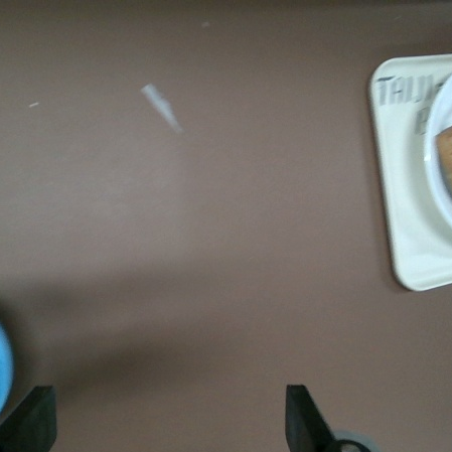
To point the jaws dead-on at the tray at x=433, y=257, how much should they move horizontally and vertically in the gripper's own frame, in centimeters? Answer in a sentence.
Slide 29.0cm right and 2.3cm up.
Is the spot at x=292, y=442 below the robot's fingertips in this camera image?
Yes.
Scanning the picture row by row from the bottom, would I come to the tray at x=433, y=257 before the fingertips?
No.
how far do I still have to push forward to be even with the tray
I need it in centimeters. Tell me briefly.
Around 29.8cm forward.
